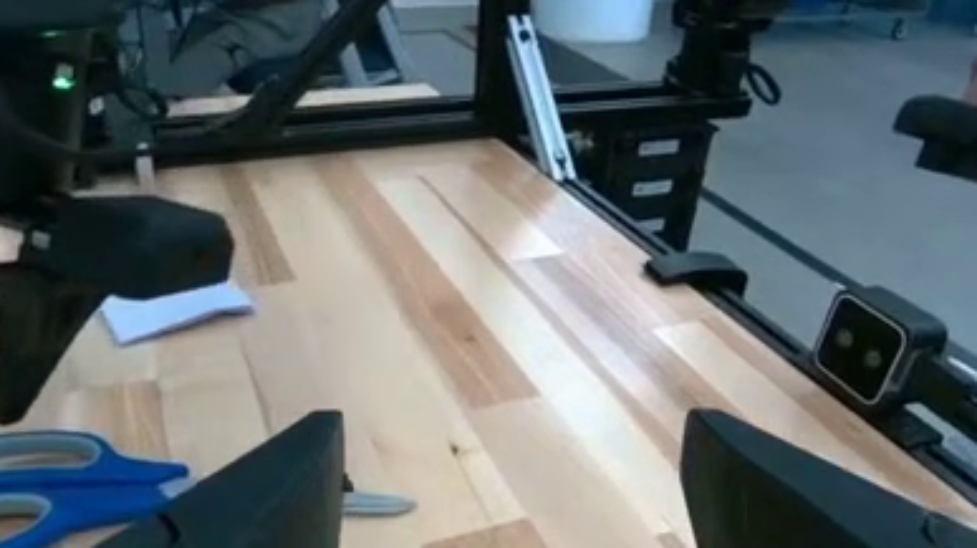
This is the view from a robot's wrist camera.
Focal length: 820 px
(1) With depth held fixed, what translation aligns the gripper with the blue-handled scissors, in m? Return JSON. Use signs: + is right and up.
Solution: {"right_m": -0.151, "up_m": -0.126}
